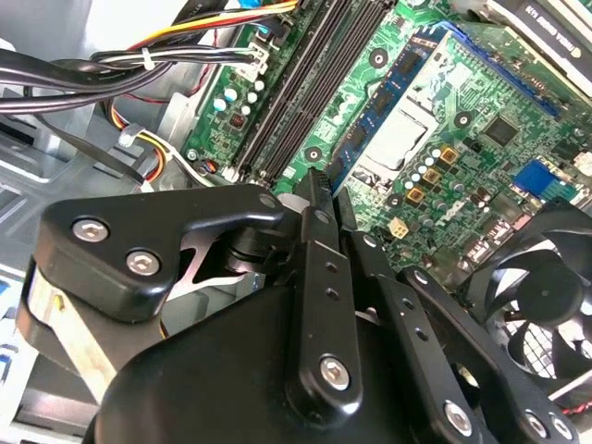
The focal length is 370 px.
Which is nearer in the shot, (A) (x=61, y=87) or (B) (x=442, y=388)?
(B) (x=442, y=388)

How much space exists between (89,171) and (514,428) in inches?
7.97

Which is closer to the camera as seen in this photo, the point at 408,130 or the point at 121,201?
the point at 121,201

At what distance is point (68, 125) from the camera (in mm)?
187

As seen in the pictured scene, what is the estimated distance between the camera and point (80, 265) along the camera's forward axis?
2.72 inches

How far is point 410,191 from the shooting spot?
0.892 ft

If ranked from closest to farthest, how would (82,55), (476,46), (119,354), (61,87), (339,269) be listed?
(119,354)
(339,269)
(61,87)
(476,46)
(82,55)

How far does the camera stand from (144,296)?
2.76 inches

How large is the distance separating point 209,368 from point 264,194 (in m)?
0.066

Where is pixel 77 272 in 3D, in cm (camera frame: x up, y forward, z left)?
(-1.0, 7.0, 4.2)

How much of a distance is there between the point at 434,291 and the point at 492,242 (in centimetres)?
21.7

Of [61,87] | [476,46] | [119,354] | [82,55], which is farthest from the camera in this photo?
[82,55]

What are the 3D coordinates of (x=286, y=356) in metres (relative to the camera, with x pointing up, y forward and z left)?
(-0.027, 0.073, 0.002)

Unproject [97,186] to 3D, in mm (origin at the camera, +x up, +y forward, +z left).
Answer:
(16, 184, 99)

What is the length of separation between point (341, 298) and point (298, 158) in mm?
186

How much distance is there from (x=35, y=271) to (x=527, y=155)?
0.301 m

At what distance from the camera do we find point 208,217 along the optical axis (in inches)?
3.80

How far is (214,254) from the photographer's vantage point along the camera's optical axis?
4.41 inches

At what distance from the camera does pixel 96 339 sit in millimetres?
67

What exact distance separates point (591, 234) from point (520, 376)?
15.5cm

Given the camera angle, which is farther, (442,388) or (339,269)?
(339,269)

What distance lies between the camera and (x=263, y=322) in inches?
3.11

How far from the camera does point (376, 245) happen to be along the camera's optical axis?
130 mm
